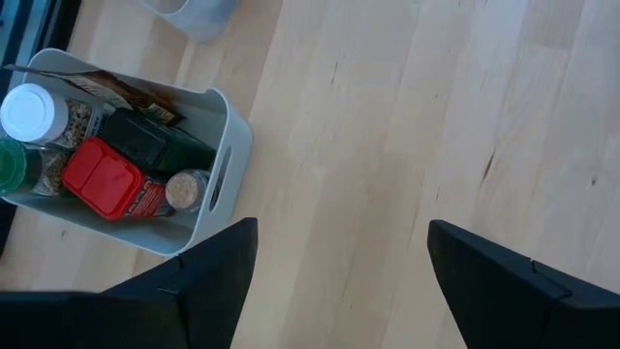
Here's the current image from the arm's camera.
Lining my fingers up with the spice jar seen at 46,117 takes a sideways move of 0.212 metres to the left.
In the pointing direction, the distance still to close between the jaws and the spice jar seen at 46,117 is 0.138 metres.
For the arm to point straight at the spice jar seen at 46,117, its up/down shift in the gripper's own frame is 0.018 metres up.
